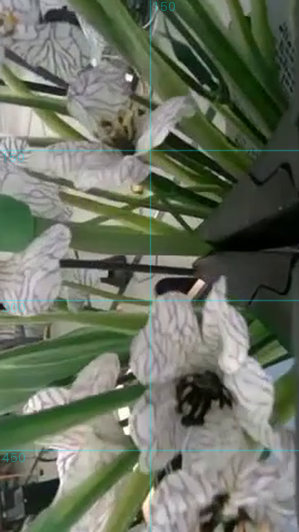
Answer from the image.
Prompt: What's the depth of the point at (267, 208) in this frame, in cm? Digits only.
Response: 6.8

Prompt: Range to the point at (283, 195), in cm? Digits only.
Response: 6.3

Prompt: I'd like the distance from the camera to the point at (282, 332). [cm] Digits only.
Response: 6.1

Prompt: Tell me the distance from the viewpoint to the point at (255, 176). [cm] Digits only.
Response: 7.1

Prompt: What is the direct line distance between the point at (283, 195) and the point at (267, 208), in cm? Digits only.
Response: 0.5

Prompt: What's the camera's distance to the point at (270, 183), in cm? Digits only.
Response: 6.7

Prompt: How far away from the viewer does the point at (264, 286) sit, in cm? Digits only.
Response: 6.7

